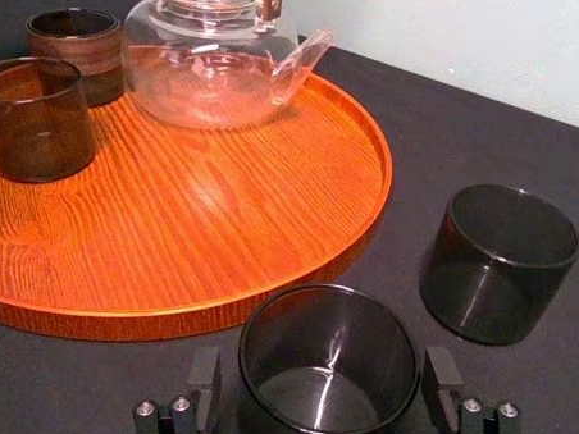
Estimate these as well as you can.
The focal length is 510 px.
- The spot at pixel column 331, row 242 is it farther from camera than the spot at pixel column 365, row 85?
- no
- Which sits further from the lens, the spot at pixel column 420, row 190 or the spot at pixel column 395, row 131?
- The spot at pixel column 395, row 131.
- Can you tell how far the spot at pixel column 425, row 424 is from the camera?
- It's 0.222 m away.
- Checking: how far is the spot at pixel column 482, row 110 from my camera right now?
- I'd estimate 0.478 m.
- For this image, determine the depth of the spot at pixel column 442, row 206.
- I'd say 0.354 m.
